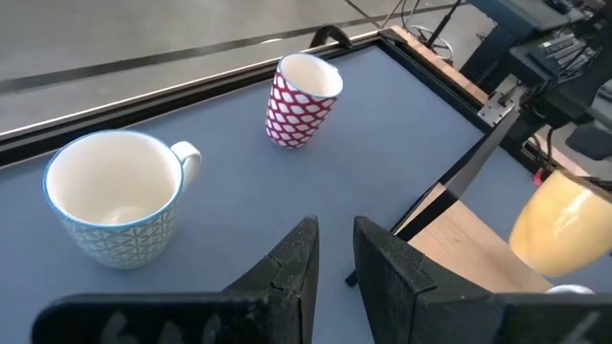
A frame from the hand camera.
1. Side offset from my fingertips to the white patterned ceramic mug at column 118, row 177 in centimetres?
left: 17.3 centimetres
2. How much more forward travel do the fingers need to be level with the white patterned ceramic mug at column 118, row 177 in centimetres?
14.9 centimetres
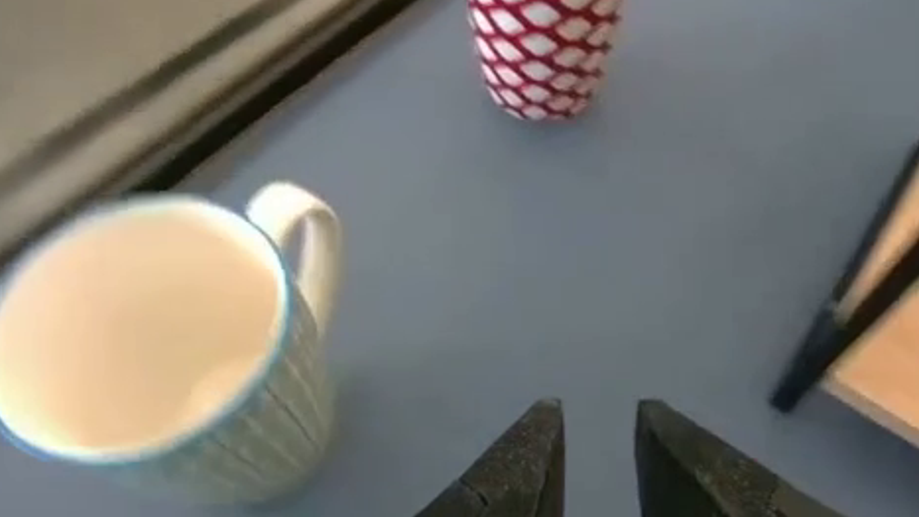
3. Side offset from my fingertips to the white patterned ceramic mug at column 150, row 376 in centimetres?
left: 15.7 centimetres
4. How much more forward travel do the fingers need to be level with the white patterned ceramic mug at column 150, row 376 in centimetres?
11.7 centimetres
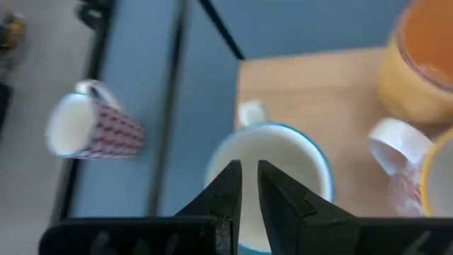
5. Side offset from my fingertips to the wooden board at column 315, row 88 in centimetres?
right: 8.5 centimetres
6. How much more forward travel do the fingers need to be level with the white patterned ceramic mug at column 92, row 132 in centimetres?
16.2 centimetres
